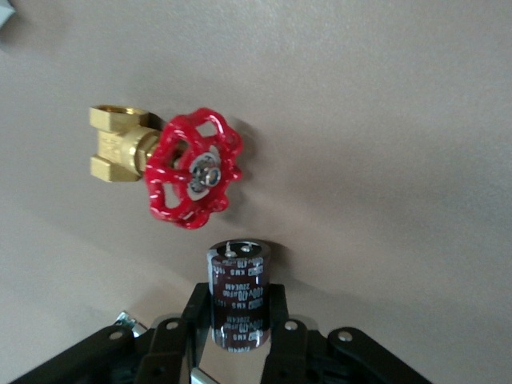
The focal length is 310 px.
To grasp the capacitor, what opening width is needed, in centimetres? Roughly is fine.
3
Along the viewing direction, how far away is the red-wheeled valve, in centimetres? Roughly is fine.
12
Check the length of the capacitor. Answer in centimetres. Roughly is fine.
5
